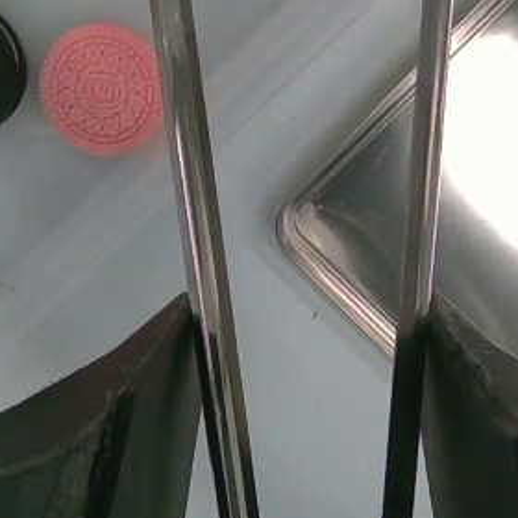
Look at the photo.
<question>To set a cup down as far from the pink cookie as possible, which side of the image should it go on, right or left?</question>
<answer>right</answer>
<question>With x growing to the right, is centre_x minus the pink cookie's x less than zero?</question>
<answer>no</answer>
